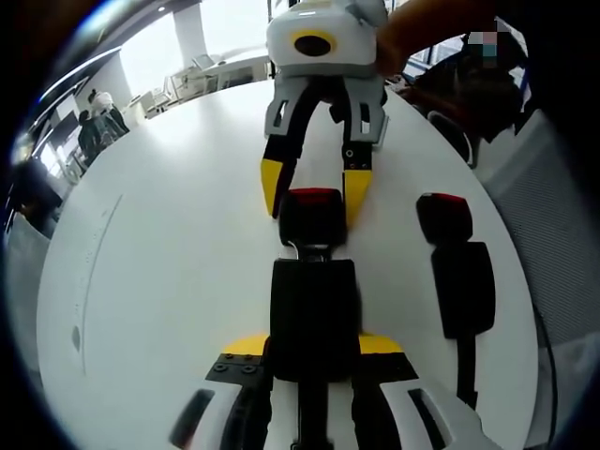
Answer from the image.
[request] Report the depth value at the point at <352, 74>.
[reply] About 11.5 cm.
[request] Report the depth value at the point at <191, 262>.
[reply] About 15.9 cm.
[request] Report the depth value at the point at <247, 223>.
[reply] About 17.8 cm.
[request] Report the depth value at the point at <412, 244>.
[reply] About 16.2 cm.
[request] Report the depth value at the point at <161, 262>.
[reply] About 15.9 cm.
